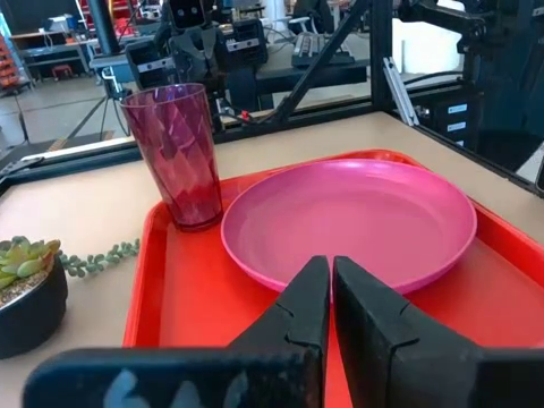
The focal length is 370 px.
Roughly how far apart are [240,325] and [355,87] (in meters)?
0.80

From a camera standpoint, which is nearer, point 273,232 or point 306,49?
point 273,232

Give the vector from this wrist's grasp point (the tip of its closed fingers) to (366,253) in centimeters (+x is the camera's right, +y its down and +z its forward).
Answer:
(7.7, 2.9, 25.0)

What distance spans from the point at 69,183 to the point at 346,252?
527 mm

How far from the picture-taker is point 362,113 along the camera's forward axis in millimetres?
766

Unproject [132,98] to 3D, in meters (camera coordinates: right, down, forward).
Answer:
(-0.152, -0.116, 0.412)

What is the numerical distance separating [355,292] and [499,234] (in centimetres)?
32.1

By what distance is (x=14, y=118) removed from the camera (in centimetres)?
489.8

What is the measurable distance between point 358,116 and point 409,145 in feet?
0.62

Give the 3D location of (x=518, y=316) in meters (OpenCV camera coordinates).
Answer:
(0.194, 0.089, 0.272)

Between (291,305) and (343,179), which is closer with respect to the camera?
(291,305)

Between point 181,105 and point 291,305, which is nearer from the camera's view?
point 291,305

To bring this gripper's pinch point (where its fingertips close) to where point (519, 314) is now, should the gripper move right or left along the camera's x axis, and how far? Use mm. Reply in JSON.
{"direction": "right", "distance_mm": 178}

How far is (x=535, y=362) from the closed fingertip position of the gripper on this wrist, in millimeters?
76

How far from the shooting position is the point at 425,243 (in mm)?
354

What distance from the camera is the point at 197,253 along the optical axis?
1.362ft

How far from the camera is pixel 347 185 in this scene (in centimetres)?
46.9

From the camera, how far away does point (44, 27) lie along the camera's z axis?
5.38 meters

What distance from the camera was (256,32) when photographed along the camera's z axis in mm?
526

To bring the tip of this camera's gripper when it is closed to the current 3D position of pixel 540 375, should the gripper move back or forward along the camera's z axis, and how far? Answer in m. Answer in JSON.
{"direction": "back", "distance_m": 0.075}

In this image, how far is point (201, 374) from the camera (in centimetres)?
3.5

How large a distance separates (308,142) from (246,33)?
221 mm

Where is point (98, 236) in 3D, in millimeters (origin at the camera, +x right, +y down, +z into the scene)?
(-224, 42, 490)

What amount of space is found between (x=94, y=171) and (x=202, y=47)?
340 mm

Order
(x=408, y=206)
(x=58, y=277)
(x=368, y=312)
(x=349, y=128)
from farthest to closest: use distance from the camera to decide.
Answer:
1. (x=349, y=128)
2. (x=408, y=206)
3. (x=58, y=277)
4. (x=368, y=312)

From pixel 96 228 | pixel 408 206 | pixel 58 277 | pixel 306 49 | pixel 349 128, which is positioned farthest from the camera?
pixel 306 49

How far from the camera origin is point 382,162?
461 mm
